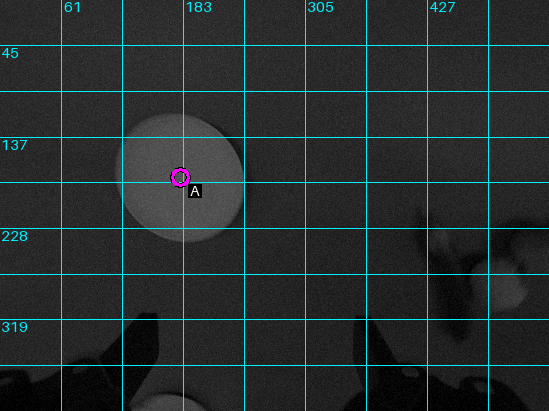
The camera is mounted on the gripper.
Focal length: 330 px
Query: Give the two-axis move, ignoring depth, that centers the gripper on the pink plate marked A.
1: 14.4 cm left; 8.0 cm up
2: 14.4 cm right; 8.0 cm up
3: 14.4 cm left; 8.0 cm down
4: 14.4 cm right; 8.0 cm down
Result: 1: 14.4 cm left; 8.0 cm up
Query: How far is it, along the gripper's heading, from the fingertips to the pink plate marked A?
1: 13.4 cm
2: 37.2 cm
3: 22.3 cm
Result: 2: 37.2 cm
